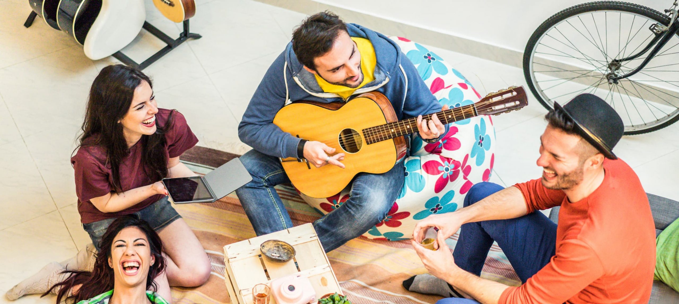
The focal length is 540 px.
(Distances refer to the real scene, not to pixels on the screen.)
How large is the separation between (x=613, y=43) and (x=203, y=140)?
7.55 feet

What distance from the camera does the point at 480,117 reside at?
8.30 feet

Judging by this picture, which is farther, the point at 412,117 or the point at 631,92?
the point at 631,92

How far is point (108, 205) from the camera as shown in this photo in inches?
83.4

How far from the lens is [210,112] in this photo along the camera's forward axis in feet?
10.2

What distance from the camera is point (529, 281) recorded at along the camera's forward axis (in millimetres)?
1674

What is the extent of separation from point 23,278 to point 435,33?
102 inches

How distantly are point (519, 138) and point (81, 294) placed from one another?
2.28 metres

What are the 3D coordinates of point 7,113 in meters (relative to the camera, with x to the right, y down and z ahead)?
(-1.85, -0.22, 3.03)

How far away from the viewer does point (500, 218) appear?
1.95m

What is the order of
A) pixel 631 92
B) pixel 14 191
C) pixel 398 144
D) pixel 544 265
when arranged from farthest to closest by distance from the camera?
pixel 631 92, pixel 14 191, pixel 398 144, pixel 544 265

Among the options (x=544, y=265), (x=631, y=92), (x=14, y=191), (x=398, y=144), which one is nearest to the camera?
(x=544, y=265)

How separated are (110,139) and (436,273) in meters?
1.27

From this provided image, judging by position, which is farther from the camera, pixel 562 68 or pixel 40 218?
pixel 562 68

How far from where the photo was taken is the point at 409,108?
228cm

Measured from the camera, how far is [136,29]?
3299 mm

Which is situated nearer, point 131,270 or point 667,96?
point 131,270

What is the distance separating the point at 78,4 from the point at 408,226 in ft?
7.16

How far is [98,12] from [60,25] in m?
0.22

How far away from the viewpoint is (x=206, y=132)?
301 centimetres

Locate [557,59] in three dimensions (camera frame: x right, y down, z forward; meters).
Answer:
(1.29, -0.55, 3.21)

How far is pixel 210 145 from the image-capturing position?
9.66ft

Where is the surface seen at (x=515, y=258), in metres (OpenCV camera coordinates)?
(0.64, 0.39, 1.97)
